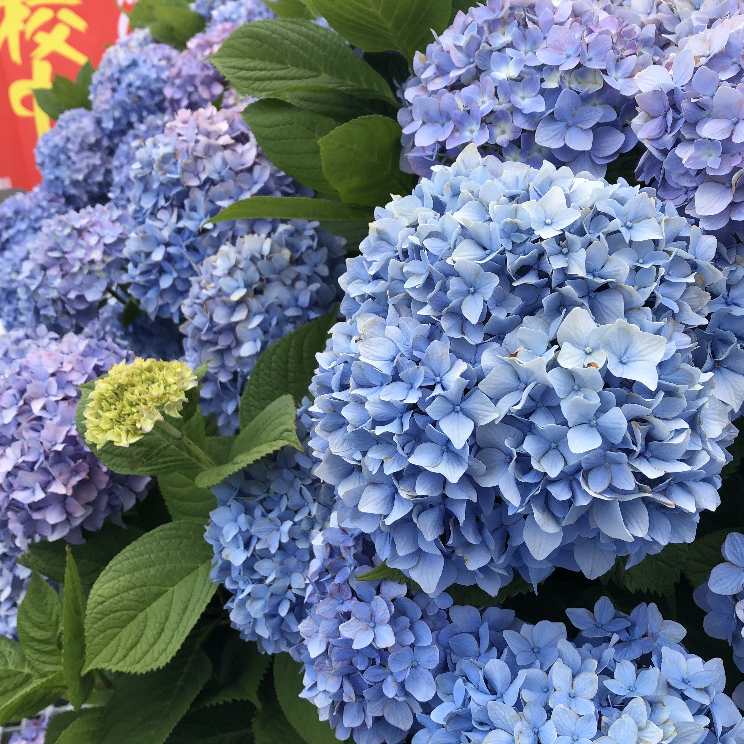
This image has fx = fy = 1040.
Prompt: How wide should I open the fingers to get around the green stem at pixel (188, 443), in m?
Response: about 0.005 m

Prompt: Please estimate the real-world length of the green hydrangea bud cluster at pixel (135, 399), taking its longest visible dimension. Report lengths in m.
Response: about 0.066 m

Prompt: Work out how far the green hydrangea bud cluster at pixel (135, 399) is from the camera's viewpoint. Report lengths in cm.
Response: about 57.5 cm

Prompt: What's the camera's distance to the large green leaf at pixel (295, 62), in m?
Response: about 0.698 m

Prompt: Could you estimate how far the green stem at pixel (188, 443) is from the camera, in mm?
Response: about 631 mm

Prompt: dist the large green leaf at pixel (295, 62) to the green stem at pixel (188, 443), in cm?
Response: about 26.6 cm

